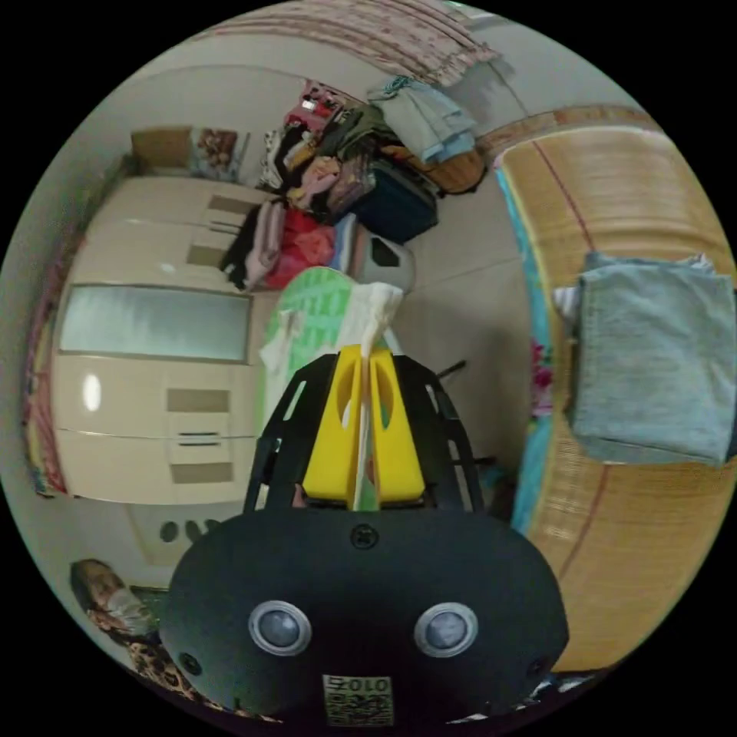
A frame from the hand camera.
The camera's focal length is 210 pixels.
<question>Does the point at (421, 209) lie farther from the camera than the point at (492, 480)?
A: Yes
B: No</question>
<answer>A</answer>
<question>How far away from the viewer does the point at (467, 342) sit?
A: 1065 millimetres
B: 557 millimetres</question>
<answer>A</answer>
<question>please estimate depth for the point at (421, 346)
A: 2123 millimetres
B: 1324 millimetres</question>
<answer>B</answer>
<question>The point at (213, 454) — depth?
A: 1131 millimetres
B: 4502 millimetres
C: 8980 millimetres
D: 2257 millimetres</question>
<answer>A</answer>
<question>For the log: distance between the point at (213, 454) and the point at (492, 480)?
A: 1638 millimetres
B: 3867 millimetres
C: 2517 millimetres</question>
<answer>A</answer>
